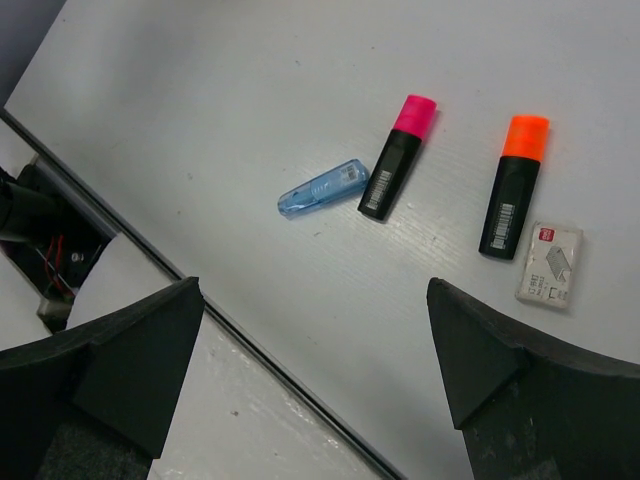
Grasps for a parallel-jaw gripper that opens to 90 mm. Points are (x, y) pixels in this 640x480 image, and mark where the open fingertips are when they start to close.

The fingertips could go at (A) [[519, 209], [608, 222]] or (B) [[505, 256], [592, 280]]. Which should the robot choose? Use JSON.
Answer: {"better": "B", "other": "slips"}

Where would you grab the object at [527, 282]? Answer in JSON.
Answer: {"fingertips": [[545, 322], [551, 212]]}

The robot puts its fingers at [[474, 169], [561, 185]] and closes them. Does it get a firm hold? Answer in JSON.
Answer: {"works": true}

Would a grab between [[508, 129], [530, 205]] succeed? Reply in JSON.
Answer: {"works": false, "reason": "too_narrow"}

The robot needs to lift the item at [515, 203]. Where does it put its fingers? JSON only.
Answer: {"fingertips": [[478, 182], [549, 195]]}

